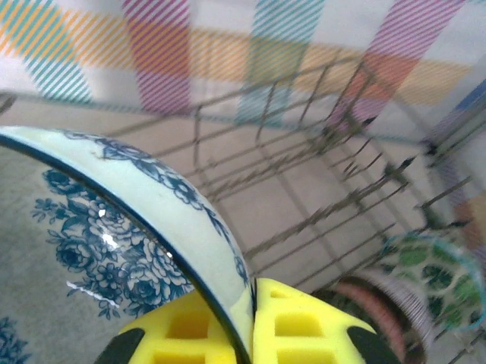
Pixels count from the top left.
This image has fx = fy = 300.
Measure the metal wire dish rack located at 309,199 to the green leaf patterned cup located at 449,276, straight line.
~0.214m.
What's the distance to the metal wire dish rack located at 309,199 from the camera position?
~0.496m.
